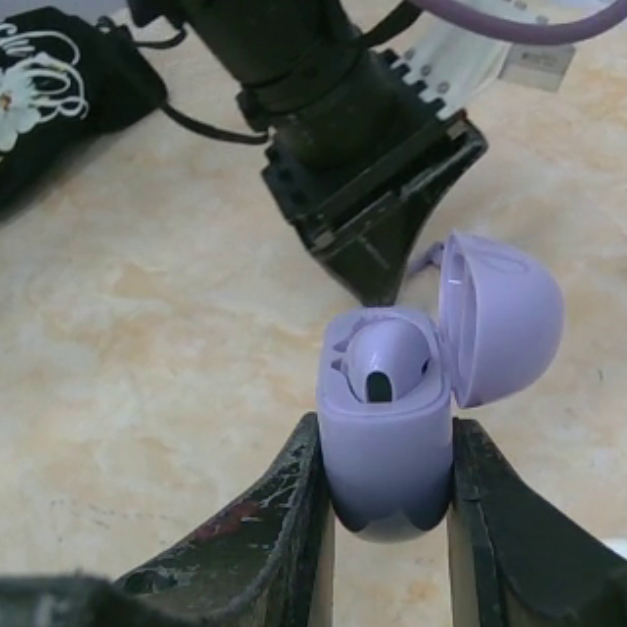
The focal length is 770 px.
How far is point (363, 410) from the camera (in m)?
0.108
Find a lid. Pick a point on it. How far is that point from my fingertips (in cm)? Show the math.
Where the fingertips would meet: at (405, 432), depth ≈ 14.9 cm
Lid: at (500, 302), depth ≈ 11.0 cm
Ahead = object depth − fingertip depth = 11.0 − 14.9 = -3.9 cm
Right of the fingertips ≈ 1.5 cm
Down from the fingertips ≈ -2.4 cm
Straight-line distance = √(ahead² + right² + down²) = √((-3.9)² + 1.5² + (-2.4)²) = 4.8 cm
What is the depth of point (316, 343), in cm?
42.8
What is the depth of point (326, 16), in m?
0.311
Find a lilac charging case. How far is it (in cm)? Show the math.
Location: (396, 369)
Edge pixels: (333, 498), (507, 247)
Size in pixels = √((507 − 333)² + (498 − 247)²) = 305 px
Physical size ≈ 4.7 cm
Depth = focal length × physical size ÷ size in pixels = 770 × 4.7 ÷ 305 = 11.9 cm
